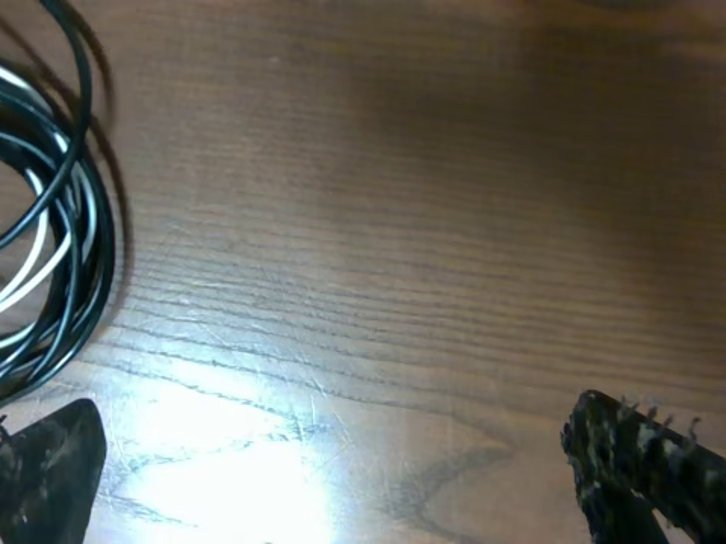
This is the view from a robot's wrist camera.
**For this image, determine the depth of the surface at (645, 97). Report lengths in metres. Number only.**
0.215

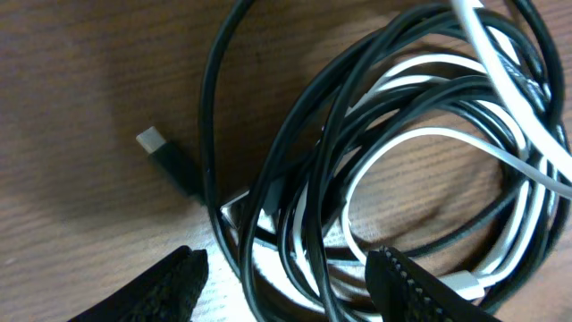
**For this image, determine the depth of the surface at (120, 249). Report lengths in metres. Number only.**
0.112

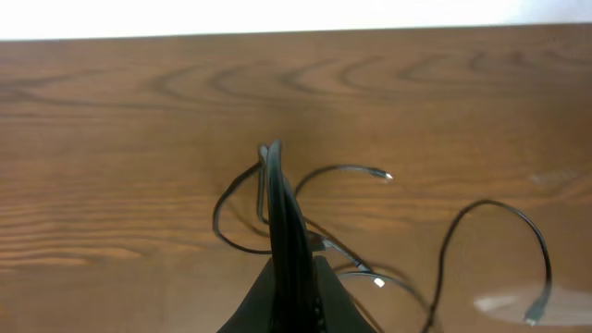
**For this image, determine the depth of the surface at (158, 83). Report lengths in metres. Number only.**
0.454

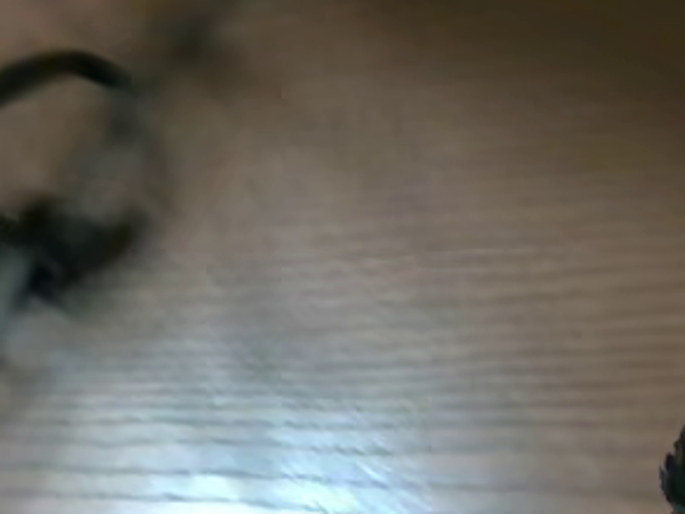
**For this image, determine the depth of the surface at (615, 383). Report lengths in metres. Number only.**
0.223

